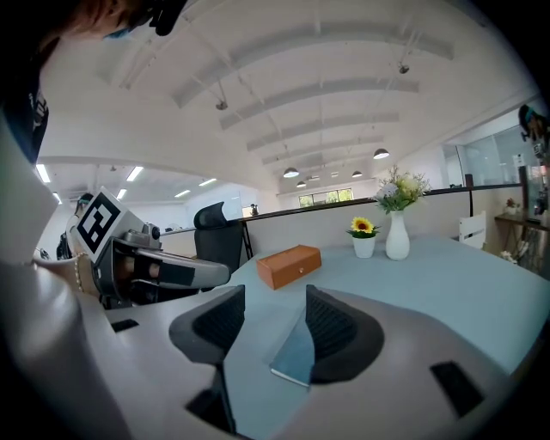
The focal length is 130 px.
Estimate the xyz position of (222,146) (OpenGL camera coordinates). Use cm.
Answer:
(-146.9, 214.8, -318.0)

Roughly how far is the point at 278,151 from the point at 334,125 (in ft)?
6.839

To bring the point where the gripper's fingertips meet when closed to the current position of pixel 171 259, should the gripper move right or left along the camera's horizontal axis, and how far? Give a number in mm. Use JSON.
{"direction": "left", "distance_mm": 98}

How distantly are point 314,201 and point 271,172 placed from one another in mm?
2373

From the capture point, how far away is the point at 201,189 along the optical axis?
495.2 cm

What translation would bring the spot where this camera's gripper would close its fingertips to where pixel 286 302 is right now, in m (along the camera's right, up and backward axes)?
(0.042, -0.178, -0.239)

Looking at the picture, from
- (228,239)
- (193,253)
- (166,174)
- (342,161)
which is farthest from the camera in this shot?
(342,161)

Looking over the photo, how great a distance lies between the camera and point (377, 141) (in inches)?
141.71

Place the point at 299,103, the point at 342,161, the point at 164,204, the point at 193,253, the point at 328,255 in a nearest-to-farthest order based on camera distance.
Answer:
the point at 328,255, the point at 193,253, the point at 299,103, the point at 164,204, the point at 342,161

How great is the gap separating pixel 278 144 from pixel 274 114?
122.6 centimetres

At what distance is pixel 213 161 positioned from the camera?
2.950m

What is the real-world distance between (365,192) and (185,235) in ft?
21.319

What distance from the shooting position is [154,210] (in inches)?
151.51

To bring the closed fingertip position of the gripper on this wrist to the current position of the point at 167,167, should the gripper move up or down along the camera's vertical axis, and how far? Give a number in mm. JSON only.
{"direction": "up", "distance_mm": 1077}

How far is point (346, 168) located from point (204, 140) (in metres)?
5.669

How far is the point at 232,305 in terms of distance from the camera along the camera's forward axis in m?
0.074

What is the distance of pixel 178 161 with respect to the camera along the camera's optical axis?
6.733ft

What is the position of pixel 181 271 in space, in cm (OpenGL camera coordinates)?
(-9.4, -4.9, -11.1)

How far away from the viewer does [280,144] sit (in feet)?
13.268

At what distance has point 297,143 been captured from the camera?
412.7cm

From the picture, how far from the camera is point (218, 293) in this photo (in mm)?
75

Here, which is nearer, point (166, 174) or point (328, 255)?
point (328, 255)

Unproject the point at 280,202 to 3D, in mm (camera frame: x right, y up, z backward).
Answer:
(274, 971, -5991)

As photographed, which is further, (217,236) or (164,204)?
(164,204)

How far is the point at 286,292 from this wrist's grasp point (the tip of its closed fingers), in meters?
0.337

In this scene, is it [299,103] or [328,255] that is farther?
[299,103]

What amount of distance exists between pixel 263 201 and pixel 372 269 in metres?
5.288
